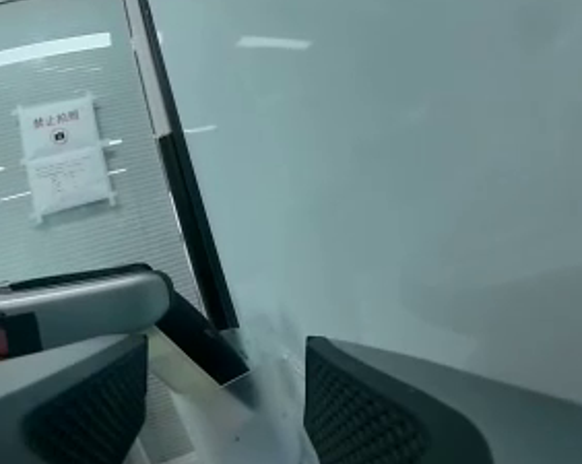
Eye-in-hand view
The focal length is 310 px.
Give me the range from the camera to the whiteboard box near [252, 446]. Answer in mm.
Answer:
169 millimeters.
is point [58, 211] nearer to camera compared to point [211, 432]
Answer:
No.
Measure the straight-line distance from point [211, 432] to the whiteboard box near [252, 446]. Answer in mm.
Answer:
26 millimeters.
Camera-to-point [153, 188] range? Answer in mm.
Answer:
1155 millimeters.
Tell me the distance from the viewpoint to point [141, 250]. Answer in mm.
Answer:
1131 millimeters.
